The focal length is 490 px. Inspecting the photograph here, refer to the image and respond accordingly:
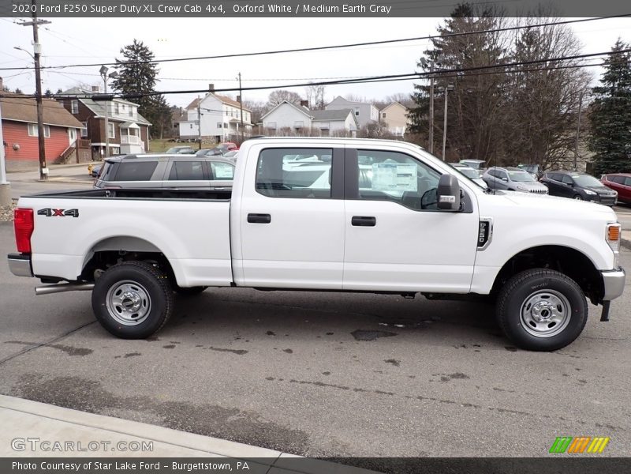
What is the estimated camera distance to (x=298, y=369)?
4.41 metres

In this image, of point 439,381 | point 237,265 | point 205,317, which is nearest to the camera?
point 439,381

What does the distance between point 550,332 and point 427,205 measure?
177 cm

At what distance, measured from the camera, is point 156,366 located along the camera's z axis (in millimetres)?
4449

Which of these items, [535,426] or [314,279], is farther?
[314,279]

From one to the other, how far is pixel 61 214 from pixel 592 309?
6466 mm

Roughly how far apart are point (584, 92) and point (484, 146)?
9831 mm

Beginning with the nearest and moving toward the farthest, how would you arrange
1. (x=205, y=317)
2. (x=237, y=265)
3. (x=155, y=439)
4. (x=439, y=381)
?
(x=155, y=439) < (x=439, y=381) < (x=237, y=265) < (x=205, y=317)

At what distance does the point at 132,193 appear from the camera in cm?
602

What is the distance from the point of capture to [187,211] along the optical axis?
4887 millimetres

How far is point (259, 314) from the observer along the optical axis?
605 centimetres

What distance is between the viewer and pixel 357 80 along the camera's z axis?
14.8m

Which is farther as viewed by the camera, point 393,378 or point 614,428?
point 393,378

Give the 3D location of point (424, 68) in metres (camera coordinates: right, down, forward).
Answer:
(10.55, -16.26, 47.12)

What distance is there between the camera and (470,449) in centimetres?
318

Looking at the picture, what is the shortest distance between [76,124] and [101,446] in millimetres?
56198

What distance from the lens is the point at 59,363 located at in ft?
14.9

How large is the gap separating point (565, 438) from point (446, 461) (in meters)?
0.92

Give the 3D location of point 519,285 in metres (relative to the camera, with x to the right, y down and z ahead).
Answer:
(1.98, 0.47, 4.75)

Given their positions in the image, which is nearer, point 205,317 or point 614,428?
point 614,428

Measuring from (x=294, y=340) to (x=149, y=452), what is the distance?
7.51 ft

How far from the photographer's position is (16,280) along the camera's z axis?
7.65 metres

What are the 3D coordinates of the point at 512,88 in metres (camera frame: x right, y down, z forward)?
(18.98, -14.26, 47.06)
